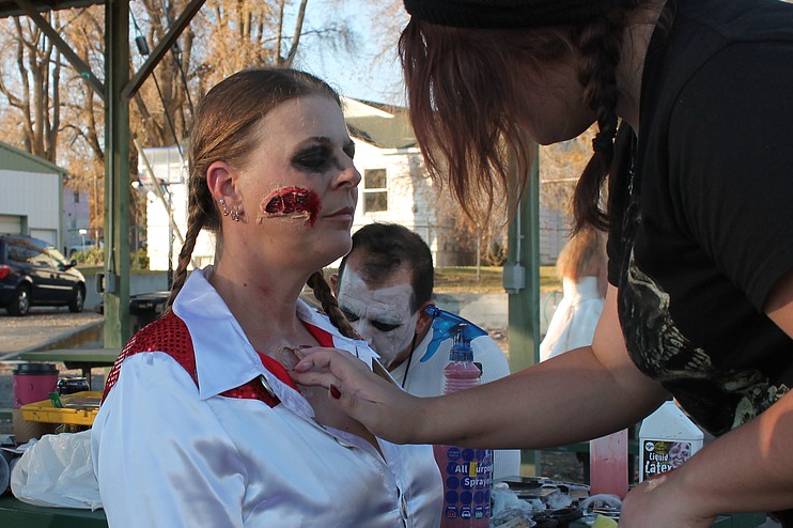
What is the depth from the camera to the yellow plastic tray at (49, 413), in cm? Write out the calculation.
Edges: (20, 409), (99, 409)
Actual size across the line of sight ≈ 28.8 cm
Apparent size = 99 − 20 = 79 px
Focal length ≈ 1160 px
Depth = focal length × actual size / apparent size = 1160 × 28.8 / 79 = 422.9 cm
